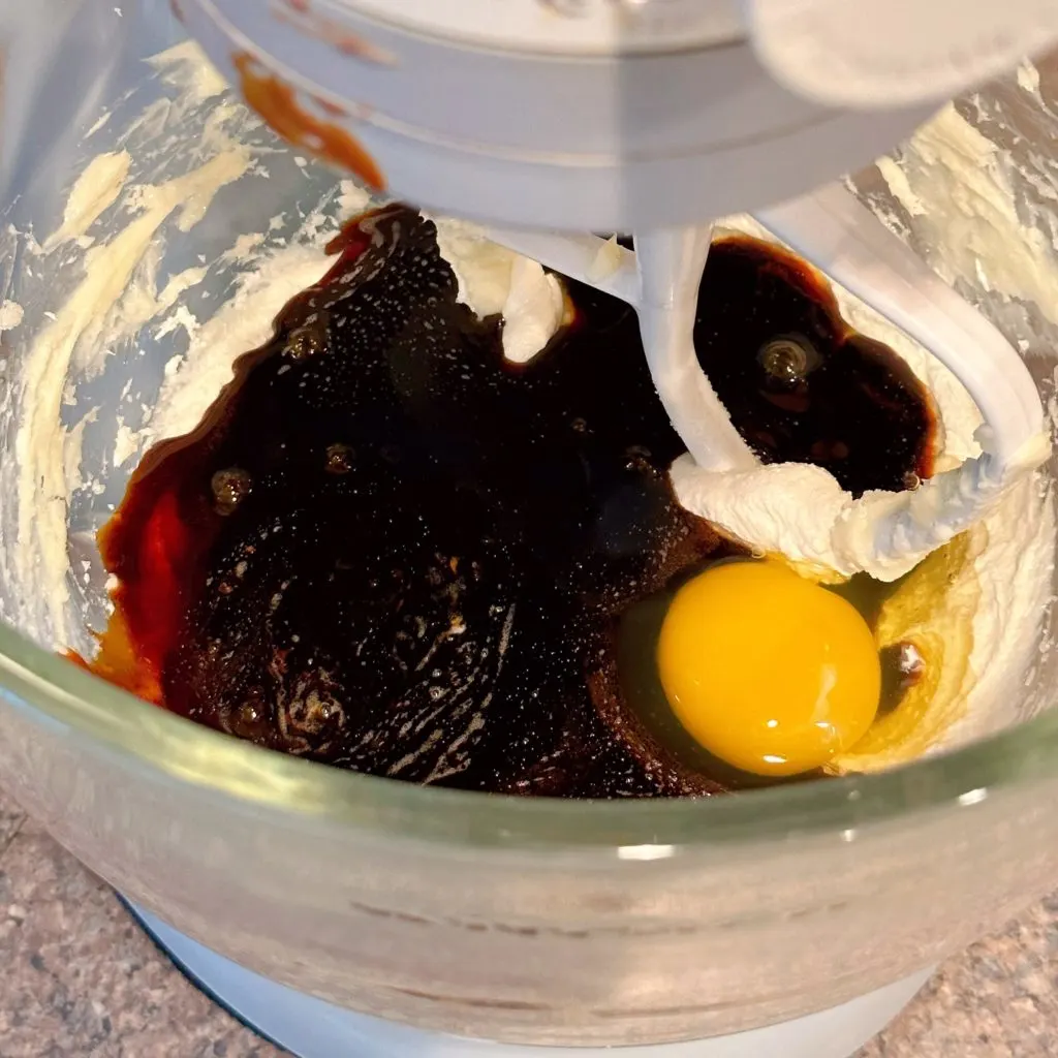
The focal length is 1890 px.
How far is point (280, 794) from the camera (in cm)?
22.5
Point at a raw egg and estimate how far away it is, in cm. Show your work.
Location: (768, 667)
Endpoints: (673, 602), (864, 734)
Size in the image = √((864 - 673)² + (734 - 602)²) = 232 px
True size ≈ 4.0 cm
Distance = focal length · true size / size in the image = 1890 · 4.0 / 232 = 32.6 cm
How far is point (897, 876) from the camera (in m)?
0.238
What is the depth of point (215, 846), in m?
0.239
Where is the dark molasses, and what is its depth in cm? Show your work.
Location: (466, 518)
Endpoints: (97, 657), (897, 359)
Size in the image = √((897 - 97)² + (657 - 359)²) = 854 px
True size ≈ 15.7 cm
Distance = focal length · true size / size in the image = 1890 · 15.7 / 854 = 34.7 cm
